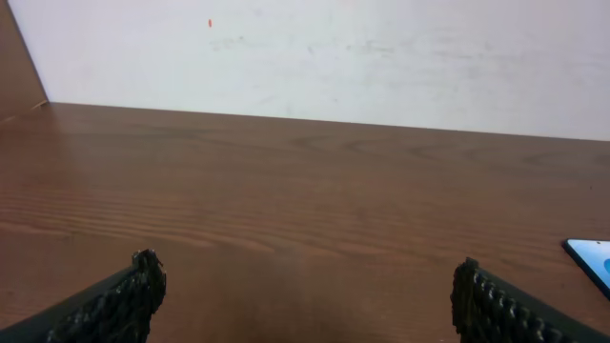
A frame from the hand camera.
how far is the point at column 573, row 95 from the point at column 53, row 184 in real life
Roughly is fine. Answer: 85cm or so.
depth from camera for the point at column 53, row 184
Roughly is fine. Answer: 39cm or so.
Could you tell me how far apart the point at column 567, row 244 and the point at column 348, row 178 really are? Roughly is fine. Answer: My estimate is 26cm.
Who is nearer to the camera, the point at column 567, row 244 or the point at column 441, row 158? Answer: The point at column 567, row 244, by the look of it.
